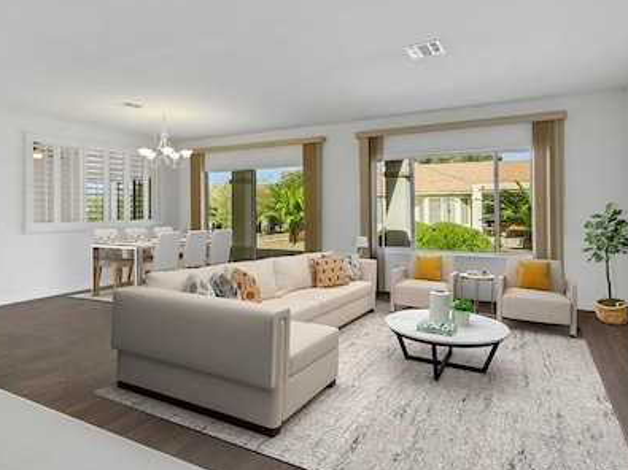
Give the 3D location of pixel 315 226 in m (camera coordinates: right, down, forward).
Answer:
(0.03, -0.16, 6.92)

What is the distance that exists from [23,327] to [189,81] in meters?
3.19

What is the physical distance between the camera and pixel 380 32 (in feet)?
10.7

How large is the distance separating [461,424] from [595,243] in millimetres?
3176

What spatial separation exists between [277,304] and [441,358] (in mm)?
1502

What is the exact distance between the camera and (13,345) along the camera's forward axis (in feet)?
13.5

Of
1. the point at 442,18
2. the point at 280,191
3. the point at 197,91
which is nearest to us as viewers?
the point at 442,18

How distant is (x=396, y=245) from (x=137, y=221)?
15.1ft

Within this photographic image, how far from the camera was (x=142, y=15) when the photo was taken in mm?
2956

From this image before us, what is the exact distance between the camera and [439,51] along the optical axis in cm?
369

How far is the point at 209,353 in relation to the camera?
2.65 metres

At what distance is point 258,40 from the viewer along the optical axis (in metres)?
3.41

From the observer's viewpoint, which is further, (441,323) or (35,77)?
(35,77)

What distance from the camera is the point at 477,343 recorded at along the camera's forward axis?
312 cm

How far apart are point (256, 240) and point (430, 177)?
3.36 meters

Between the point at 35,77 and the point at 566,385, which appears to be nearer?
the point at 566,385

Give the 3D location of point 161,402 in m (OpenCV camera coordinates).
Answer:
(-1.01, 1.10, 2.94)

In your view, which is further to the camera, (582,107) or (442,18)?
(582,107)

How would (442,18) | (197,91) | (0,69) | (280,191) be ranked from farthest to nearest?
(280,191) > (197,91) > (0,69) > (442,18)

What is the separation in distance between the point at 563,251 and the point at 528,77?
225 cm

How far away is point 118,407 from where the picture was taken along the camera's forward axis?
2866mm

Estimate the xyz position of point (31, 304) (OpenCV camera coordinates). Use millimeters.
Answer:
(-3800, 906, 5863)

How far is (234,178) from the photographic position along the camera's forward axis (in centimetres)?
796
